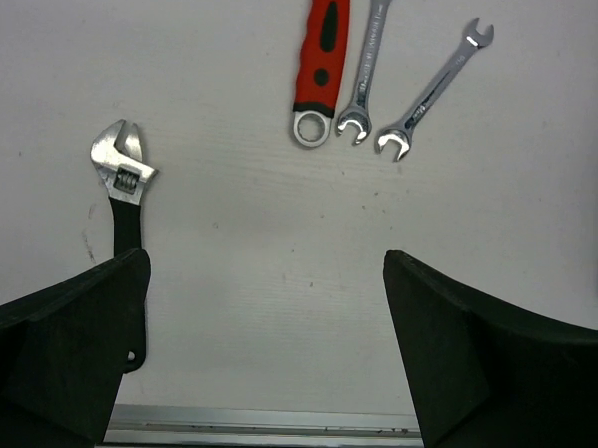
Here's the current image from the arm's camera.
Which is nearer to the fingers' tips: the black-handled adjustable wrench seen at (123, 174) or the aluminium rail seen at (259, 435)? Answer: black-handled adjustable wrench
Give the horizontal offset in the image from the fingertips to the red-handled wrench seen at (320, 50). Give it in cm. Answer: 3.7 right
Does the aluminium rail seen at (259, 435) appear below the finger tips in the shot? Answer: yes
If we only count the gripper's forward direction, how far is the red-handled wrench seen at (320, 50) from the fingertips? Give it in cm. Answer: 20.7
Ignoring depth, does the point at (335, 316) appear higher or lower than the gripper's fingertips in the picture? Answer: lower
